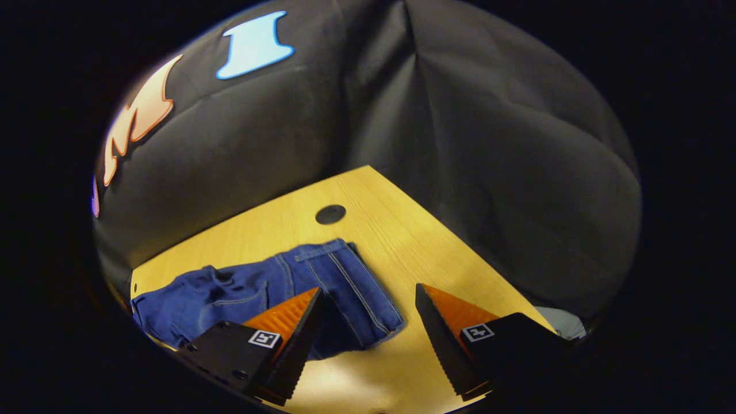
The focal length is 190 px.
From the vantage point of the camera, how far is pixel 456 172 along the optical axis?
549 millimetres

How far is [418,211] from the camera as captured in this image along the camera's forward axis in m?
0.29

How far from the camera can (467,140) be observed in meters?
0.45

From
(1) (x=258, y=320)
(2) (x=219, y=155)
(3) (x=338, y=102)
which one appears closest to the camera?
(1) (x=258, y=320)

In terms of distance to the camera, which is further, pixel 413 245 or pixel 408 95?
pixel 408 95

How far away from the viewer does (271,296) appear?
17.6 cm

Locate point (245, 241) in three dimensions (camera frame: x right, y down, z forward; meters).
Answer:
(-0.235, 0.064, 0.296)

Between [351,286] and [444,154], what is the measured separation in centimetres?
54.8

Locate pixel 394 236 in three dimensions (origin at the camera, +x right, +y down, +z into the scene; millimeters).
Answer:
(38, 39, 256)

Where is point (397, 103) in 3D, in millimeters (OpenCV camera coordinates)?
(83, -345, 433)

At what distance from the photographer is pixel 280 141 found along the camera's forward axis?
346 millimetres

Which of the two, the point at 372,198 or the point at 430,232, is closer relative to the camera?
the point at 430,232

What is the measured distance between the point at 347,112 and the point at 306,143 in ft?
0.44

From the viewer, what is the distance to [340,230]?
285 mm

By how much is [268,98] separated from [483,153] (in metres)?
0.56

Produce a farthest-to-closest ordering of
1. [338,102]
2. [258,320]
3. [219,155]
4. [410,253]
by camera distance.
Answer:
[338,102]
[219,155]
[410,253]
[258,320]

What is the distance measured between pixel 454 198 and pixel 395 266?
1.675 feet

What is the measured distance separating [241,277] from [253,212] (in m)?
0.22

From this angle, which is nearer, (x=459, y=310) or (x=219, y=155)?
(x=459, y=310)

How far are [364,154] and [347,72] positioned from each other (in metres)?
0.26

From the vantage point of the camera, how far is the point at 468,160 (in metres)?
0.49

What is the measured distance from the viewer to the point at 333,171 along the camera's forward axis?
1.516 ft

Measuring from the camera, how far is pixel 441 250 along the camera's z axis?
0.22 meters
